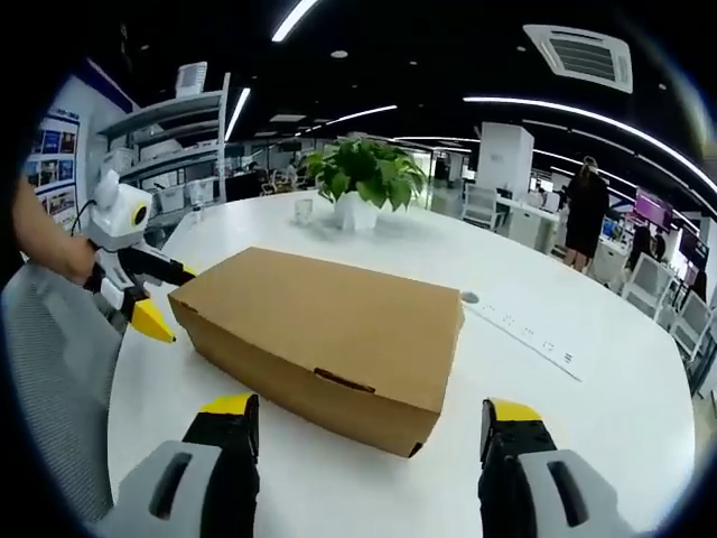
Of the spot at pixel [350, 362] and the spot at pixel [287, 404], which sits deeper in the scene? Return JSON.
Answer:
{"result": "spot at pixel [287, 404]"}
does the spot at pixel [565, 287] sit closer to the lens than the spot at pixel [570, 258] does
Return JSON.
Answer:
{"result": true}
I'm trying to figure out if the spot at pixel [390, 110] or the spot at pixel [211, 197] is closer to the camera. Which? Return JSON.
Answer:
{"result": "spot at pixel [211, 197]"}
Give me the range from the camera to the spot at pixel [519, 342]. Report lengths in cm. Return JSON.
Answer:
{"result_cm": 30}
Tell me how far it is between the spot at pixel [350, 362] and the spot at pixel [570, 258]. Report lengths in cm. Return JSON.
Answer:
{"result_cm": 273}
